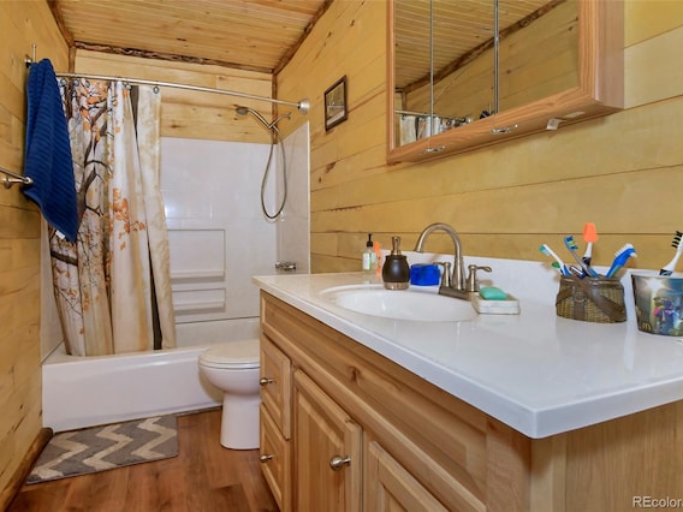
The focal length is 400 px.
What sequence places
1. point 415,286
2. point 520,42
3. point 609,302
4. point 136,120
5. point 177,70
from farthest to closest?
point 177,70 > point 136,120 > point 415,286 > point 520,42 > point 609,302

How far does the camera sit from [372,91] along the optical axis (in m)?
1.73

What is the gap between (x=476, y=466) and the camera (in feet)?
1.66

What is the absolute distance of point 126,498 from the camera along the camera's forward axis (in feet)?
4.99

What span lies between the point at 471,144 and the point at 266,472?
4.39 feet

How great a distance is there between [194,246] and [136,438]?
1336 mm

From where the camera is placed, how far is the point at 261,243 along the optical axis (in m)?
3.08

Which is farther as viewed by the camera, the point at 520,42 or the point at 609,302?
the point at 520,42

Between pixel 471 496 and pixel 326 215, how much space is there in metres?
1.79

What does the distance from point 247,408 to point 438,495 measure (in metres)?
1.47

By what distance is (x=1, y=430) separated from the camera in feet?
4.77

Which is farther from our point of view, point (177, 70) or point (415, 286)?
point (177, 70)

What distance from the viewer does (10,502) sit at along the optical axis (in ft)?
4.76

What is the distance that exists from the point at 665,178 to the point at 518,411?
2.03ft

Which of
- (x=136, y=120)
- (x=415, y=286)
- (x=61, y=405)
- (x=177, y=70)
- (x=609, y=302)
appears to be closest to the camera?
(x=609, y=302)

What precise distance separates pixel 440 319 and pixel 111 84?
7.38 feet

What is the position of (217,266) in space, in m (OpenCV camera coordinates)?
(-0.92, 0.07, 2.95)

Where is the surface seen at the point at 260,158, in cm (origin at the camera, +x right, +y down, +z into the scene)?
(-63, -75, 307)

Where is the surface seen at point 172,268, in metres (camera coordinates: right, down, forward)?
(-1.19, 0.09, 2.81)

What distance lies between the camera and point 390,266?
4.02 ft

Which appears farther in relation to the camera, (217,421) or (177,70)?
(177,70)

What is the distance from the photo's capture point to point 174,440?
1931 mm

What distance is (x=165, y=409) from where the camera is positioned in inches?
85.1
